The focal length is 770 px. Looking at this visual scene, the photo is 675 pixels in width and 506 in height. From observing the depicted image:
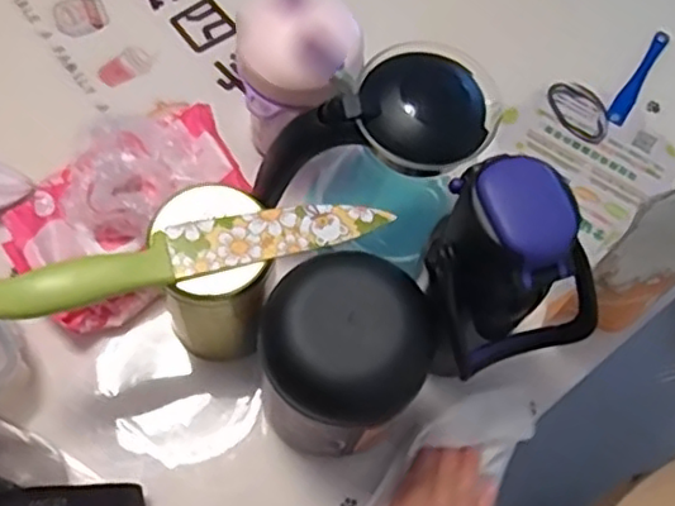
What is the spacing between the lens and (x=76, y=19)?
73.2 cm

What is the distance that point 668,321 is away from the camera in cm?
140.0

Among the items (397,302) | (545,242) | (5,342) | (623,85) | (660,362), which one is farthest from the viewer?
(660,362)

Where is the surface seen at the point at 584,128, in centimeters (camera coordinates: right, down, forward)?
(22.9, -11.6, 72.1)

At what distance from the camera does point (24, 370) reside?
58.1 centimetres

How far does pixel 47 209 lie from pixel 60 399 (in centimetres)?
14.5

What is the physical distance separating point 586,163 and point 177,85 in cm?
38.2

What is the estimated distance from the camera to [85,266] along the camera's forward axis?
0.469 m

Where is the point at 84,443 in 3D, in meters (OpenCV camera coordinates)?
(-0.192, 0.144, 0.583)

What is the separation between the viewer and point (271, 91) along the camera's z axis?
1.837 ft

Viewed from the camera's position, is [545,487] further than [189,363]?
Yes

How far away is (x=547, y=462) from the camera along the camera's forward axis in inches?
57.22

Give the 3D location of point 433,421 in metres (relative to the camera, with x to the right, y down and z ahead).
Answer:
(0.073, 0.128, 0.588)

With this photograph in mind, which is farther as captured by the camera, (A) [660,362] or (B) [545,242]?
(A) [660,362]

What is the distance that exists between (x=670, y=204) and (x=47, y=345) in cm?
45.0

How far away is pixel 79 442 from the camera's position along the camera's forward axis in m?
0.582

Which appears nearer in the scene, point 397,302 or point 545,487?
point 397,302

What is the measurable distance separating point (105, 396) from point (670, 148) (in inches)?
21.30

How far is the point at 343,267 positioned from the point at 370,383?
0.246 feet

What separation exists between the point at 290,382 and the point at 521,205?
0.164 meters

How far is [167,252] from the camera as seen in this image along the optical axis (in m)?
0.480

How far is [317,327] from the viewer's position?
45.5 cm

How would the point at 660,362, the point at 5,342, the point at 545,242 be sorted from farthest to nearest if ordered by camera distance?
the point at 660,362
the point at 5,342
the point at 545,242
